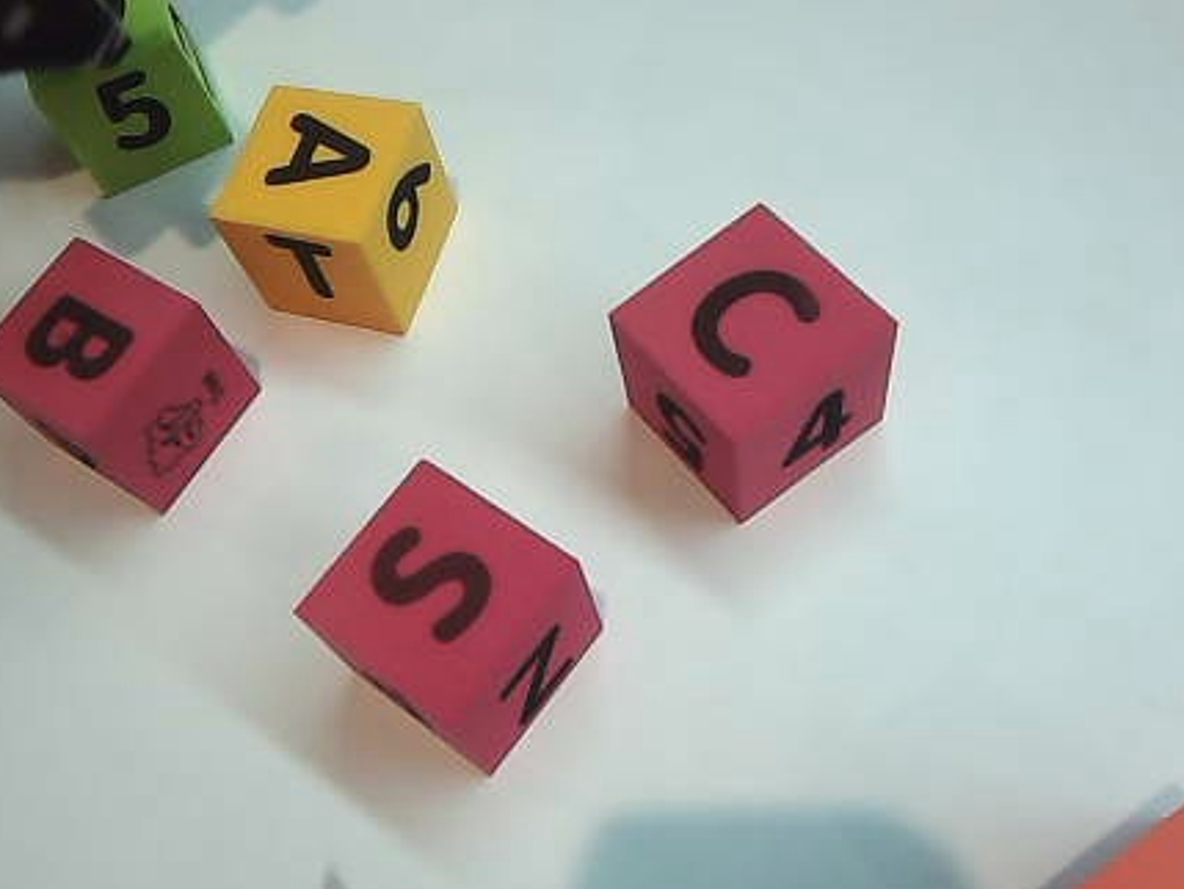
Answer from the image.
> Plotting raw top-origin pixel (x, y) centers on a standard y-up chart, which point sits nearer the chart's bottom, the green cube at pixel (x=139, y=114) or the block at pixel (x=752, y=346)?
the green cube
> For the green cube at pixel (x=139, y=114) to be deleted by the crop, which half of the frame should be trimmed off, right or left?
left
> To make space for a caption beside the green cube at pixel (x=139, y=114), away from the block at pixel (x=752, y=346), should the image be padded on the right or left edge?
left
